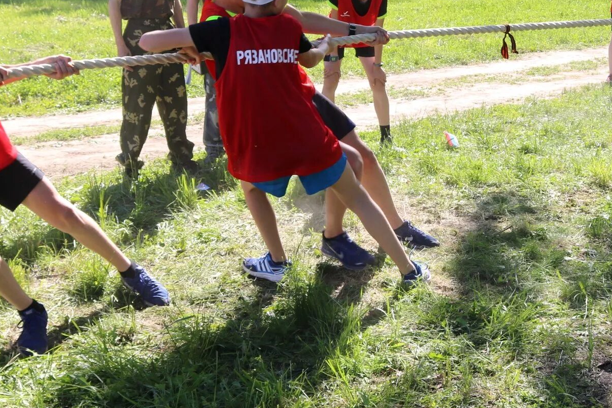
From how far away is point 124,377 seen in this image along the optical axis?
4.07 metres

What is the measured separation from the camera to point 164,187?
6.70 meters

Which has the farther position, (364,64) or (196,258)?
(364,64)

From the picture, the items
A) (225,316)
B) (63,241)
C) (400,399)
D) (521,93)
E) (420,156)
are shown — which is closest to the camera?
(400,399)

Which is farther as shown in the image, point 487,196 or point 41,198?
point 487,196

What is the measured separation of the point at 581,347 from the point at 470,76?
7.69 metres

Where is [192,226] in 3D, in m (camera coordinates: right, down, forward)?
(-0.80, 0.16, 6.02)

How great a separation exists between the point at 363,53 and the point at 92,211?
10.2 feet

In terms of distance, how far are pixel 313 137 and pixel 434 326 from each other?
3.99ft

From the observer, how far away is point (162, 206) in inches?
255

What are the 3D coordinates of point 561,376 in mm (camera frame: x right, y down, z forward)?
(1246, 841, 4006)

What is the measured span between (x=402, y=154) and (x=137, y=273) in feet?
11.0

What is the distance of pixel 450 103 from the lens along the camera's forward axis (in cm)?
1001

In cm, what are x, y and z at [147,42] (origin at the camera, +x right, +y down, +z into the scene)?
(-82, -85, 441)

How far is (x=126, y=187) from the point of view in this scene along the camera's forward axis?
686cm

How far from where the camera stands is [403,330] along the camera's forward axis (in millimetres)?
4464

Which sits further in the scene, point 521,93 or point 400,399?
point 521,93

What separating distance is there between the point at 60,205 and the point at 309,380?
1583 mm

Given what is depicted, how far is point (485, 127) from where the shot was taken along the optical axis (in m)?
8.43

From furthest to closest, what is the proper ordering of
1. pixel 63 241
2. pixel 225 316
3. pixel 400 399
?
pixel 63 241
pixel 225 316
pixel 400 399

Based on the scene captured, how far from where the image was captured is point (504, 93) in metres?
10.5

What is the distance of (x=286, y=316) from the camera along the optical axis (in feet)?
15.1

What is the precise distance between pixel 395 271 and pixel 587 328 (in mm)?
1239
